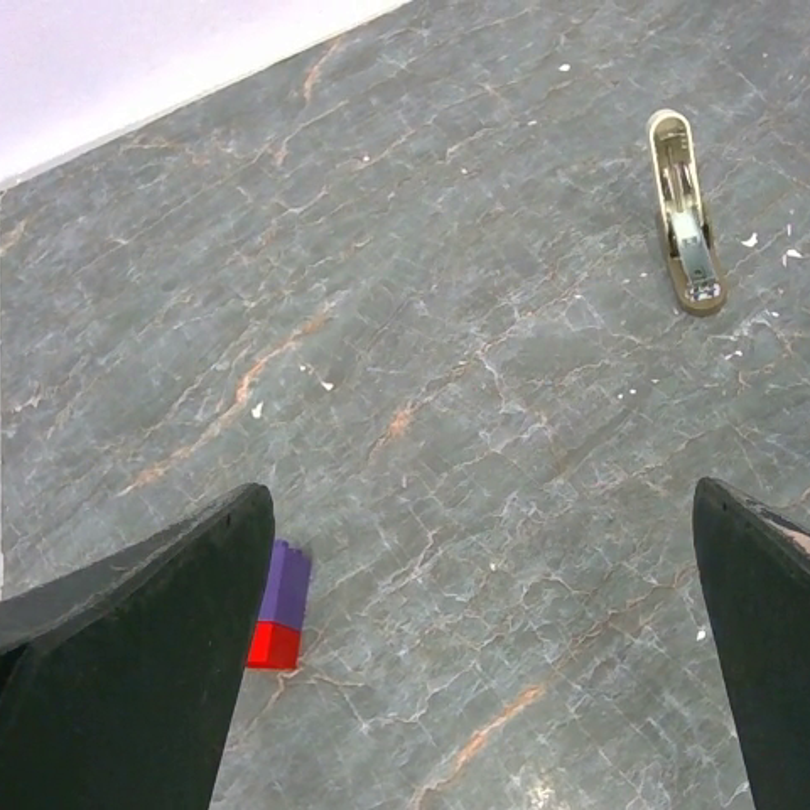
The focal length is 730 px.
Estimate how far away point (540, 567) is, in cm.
37.1
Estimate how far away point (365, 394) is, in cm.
44.1
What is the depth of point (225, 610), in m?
0.12
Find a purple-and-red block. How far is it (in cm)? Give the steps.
Location: (286, 589)
Endpoints: (271, 668), (294, 549)
Apparent span = √((294 − 271)² + (668 − 549)²) = 121 px
Real span ≈ 6.0 cm
Distance from the camera = focal length × real span ÷ apparent span = 730 × 6.0 ÷ 121 = 36.2 cm
